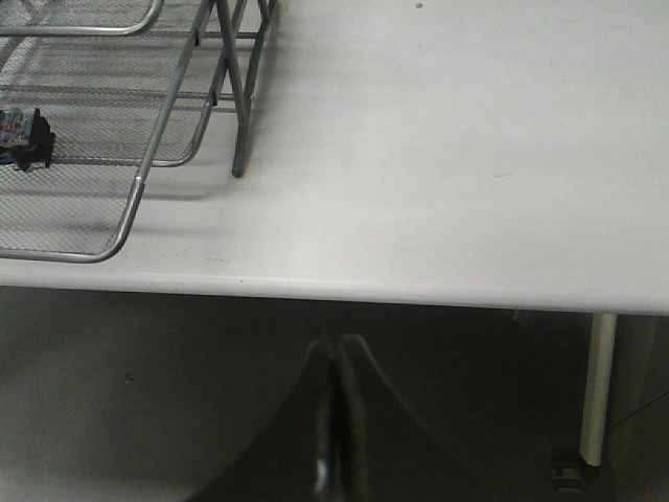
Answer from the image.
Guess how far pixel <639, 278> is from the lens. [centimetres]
40.9
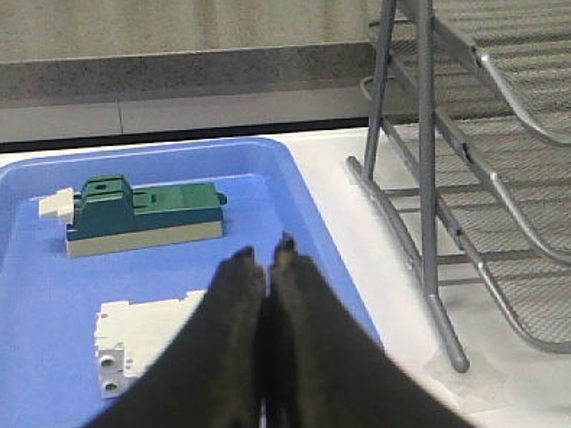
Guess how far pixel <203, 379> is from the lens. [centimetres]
8.2
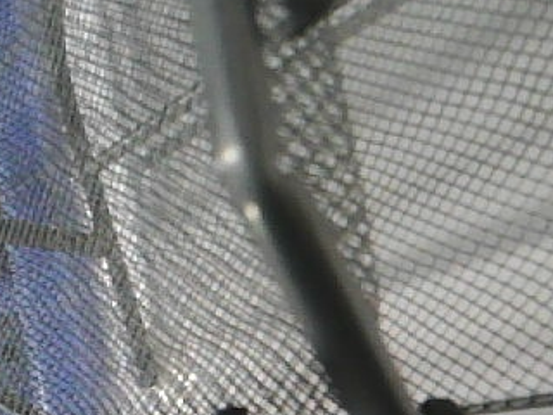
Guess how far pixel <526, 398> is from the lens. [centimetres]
15.6
